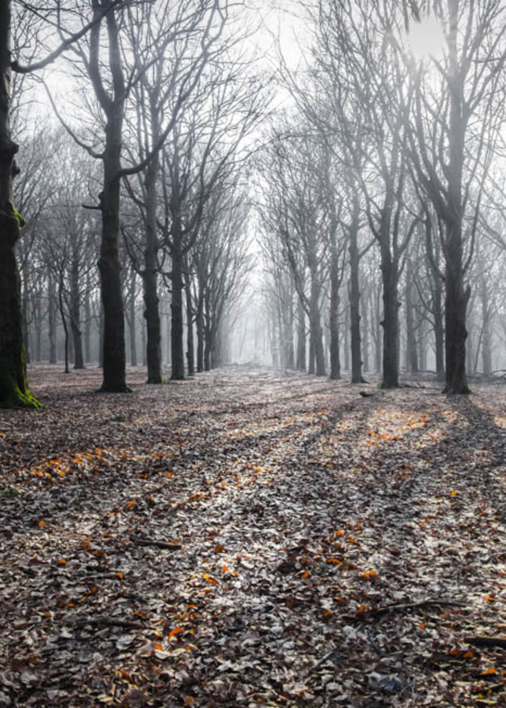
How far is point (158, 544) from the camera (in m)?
3.94
